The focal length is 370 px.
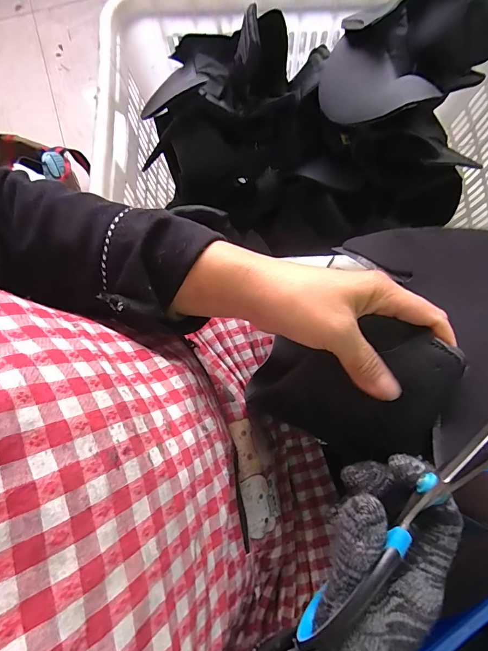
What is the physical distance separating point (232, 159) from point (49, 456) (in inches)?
26.22

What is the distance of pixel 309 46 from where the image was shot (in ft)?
2.348

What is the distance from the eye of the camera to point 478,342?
0.273 metres

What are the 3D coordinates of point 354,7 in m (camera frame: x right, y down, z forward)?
(0.199, -0.570, 0.651)

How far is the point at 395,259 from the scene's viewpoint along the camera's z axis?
0.316 m

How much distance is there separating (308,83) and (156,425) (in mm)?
694

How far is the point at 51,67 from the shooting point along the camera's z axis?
1095 millimetres

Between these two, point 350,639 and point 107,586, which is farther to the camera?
point 350,639

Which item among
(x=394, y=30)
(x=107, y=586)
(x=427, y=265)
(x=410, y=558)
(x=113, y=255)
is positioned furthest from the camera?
(x=394, y=30)

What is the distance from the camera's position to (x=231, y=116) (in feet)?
2.160

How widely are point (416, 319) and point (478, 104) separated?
770 mm

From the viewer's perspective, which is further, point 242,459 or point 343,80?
point 343,80

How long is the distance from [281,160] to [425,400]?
635 millimetres

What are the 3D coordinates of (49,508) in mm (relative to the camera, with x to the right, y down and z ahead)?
(-71, 67, 141)

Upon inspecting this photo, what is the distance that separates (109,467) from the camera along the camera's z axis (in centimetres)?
16.6

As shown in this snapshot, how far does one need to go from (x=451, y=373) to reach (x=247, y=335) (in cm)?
21.3

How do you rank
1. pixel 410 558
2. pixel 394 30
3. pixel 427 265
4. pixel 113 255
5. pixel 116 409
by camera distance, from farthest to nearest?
pixel 394 30 → pixel 427 265 → pixel 113 255 → pixel 410 558 → pixel 116 409

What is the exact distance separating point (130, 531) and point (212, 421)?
0.113m

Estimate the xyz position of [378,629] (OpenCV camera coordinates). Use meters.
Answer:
(0.072, 0.162, 0.199)

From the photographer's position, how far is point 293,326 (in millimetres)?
235

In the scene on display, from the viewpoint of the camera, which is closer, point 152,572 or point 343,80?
point 152,572

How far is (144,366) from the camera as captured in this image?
0.246 meters

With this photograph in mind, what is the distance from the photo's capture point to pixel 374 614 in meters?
0.200
